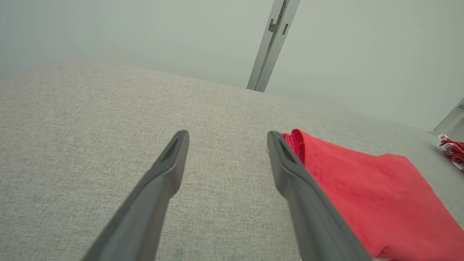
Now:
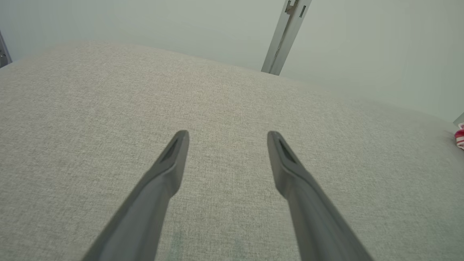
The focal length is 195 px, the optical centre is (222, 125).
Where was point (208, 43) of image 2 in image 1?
[194, 60]
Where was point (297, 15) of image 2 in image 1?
[280, 33]
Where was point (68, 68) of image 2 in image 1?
[47, 93]
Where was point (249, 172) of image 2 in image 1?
[232, 199]
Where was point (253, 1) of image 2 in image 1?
[237, 19]
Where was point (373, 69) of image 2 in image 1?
[354, 82]
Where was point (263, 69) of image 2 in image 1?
[248, 86]
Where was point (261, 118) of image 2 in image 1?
[245, 140]
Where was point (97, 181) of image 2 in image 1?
[72, 218]
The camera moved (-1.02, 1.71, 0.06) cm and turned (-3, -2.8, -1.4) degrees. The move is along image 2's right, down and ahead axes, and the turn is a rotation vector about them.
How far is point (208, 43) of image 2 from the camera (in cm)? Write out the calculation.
In image 1: (194, 60)
Lens distortion: small
Without the rotation = (194, 60) rotated by (3, 2.8, 1.4) degrees = (205, 48)
Parallax in y = 48 - 43 = 5 px, too small to triangulate
Estimated depth ≈ 68.6 cm
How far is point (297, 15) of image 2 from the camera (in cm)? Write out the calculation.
In image 1: (280, 33)
Lens distortion: small
Without the rotation = (280, 33) rotated by (3, 2.8, 1.4) degrees = (295, 20)
Parallax in y = 20 - 15 = 5 px, too small to triangulate
Estimated depth ≈ 63.4 cm
